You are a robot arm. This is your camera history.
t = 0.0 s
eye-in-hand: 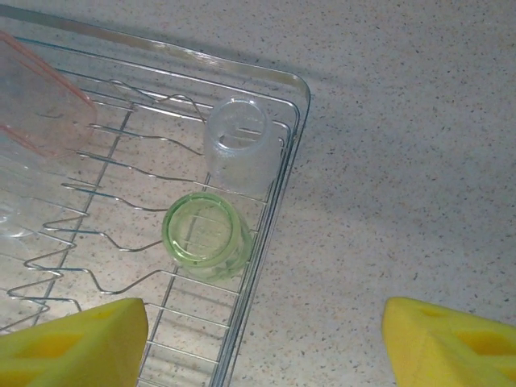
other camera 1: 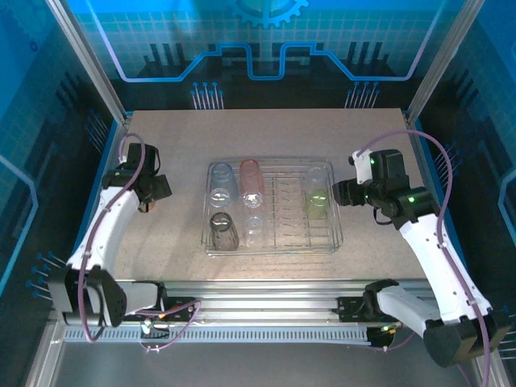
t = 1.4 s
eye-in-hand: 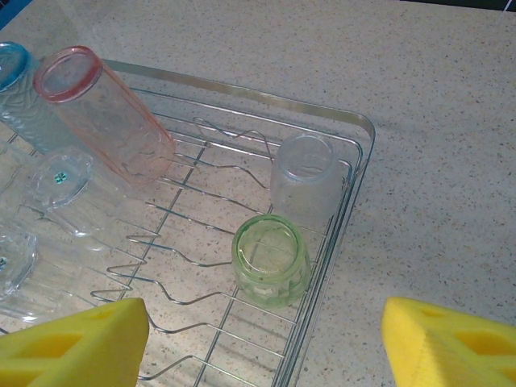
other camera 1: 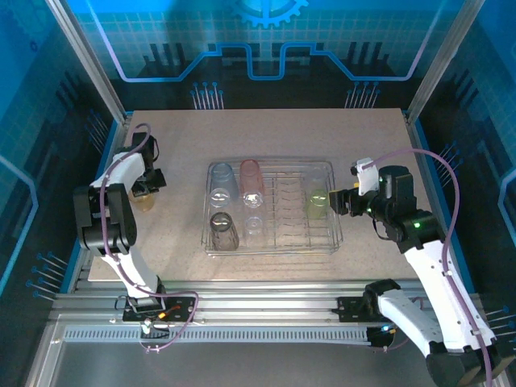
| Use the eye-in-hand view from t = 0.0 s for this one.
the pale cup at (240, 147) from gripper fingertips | 16.4 centimeters |
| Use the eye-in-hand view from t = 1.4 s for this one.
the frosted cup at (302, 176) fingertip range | 17.6 centimeters |
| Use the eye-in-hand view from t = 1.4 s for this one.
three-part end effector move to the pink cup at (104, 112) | left by 14.6 centimeters; up by 1.4 centimeters; forward by 22.7 centimeters |
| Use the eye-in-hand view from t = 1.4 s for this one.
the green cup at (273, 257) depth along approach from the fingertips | 12.4 centimeters |
